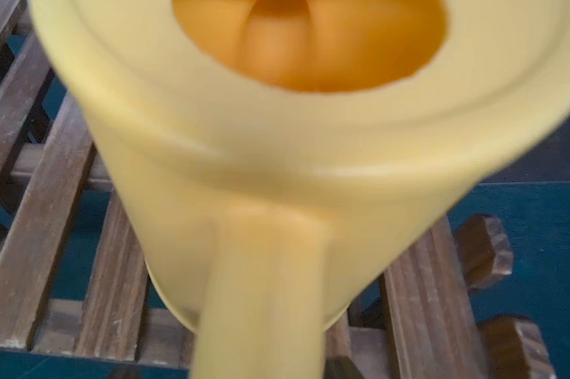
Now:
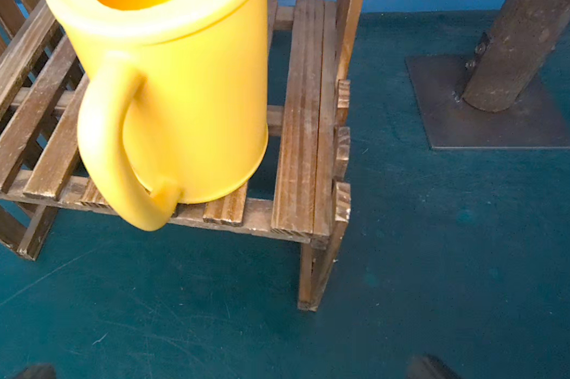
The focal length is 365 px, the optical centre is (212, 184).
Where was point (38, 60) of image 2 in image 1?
out of view
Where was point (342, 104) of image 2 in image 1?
hidden
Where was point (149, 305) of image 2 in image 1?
out of view
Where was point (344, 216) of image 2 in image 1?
out of view
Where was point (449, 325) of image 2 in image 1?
out of view
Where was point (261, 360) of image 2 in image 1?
out of view
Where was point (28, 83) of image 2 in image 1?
out of view
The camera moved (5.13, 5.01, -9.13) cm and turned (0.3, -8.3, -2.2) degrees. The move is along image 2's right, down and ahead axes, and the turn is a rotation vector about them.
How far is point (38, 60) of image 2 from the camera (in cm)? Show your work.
Same point in image 1: out of view, so can't triangulate
Depth by eye ≈ 33.9 cm
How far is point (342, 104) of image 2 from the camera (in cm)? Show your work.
Same point in image 1: hidden, so can't triangulate
Depth by eye ≈ 23.3 cm
